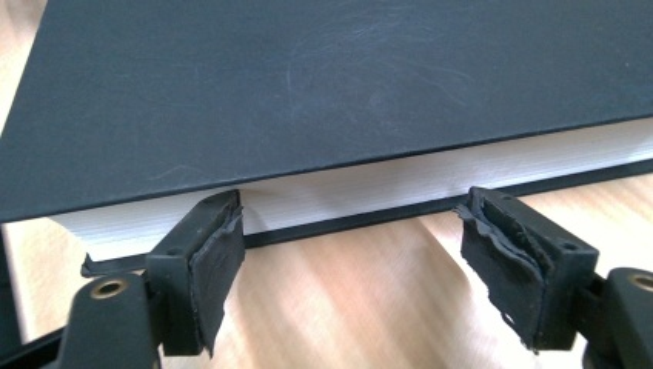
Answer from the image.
depth of the surface at <573, 168> (inches) ... 4.1
foreground pick, the surface at <298, 156> vs the surface at <65, 299> ... surface at <298, 156>
the surface at <492, 339> depth estimate (inches) ... 3.8
depth reading for the surface at <17, 46> (inches) ... 6.2
the surface at <518, 117> depth value (inches) ... 3.3
